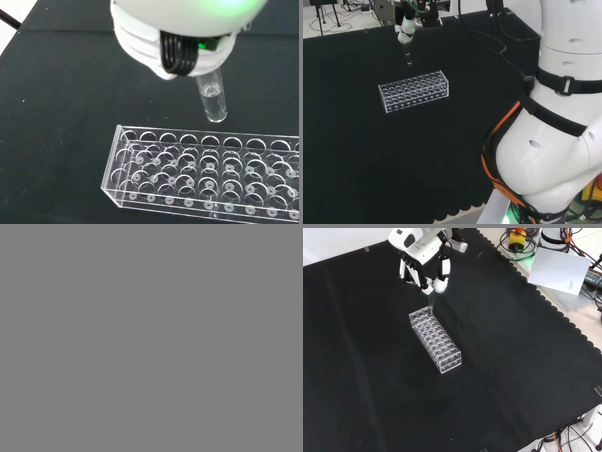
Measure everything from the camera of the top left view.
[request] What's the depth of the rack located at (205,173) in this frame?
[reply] about 14.6 in
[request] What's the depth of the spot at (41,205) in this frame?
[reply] about 15.3 in
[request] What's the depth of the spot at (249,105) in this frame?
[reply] about 16.5 in
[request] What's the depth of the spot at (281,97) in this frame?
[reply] about 16.4 in
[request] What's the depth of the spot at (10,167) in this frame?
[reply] about 16.9 in
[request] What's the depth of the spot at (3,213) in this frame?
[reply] about 15.4 in
